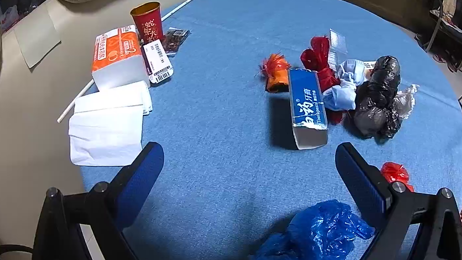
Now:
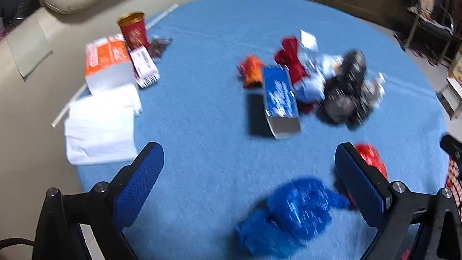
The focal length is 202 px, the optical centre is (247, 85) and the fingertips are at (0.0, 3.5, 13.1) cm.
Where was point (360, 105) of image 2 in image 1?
[390, 117]
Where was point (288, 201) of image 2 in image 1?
[312, 231]
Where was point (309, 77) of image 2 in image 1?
[340, 83]
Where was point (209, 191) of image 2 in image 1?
[222, 206]
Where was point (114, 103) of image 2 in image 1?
[122, 100]
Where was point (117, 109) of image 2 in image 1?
[125, 108]
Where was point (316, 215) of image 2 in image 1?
[340, 246]
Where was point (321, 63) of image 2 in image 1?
[353, 69]
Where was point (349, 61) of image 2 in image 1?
[382, 67]
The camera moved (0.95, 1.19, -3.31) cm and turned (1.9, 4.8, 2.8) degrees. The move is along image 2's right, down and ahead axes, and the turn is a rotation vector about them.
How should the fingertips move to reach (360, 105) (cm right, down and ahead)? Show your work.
Match in image 1: (390, 117)
Lens distortion: too large to triangulate
Estimated depth ≈ 27.5 cm
Right of the camera ≈ 17.3 cm
Down from the camera ≈ 3.0 cm
Offset = (right, down, depth) − fingertips = (17.3, 3.0, 27.5) − (0.0, 3.5, 13.1) = (17.3, -0.5, 14.4) cm
Would the fingertips close on that exact spot? no
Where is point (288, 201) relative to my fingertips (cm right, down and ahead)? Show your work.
Match in image 1: (312, 231)
Lens distortion: too large to triangulate
Estimated depth ≈ 15.4 cm
Right of the camera ≈ 3.6 cm
Down from the camera ≈ 10.2 cm
Offset = (right, down, depth) − fingertips = (3.6, 10.2, 15.4) − (0.0, 3.5, 13.1) = (3.6, 6.7, 2.3) cm
Would the fingertips close on that exact spot? no
